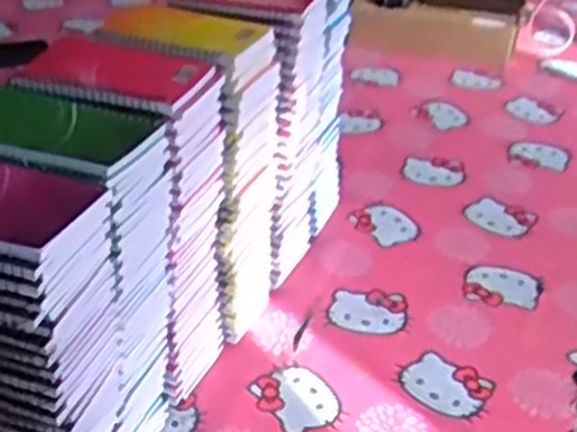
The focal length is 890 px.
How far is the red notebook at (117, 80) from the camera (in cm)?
65.5
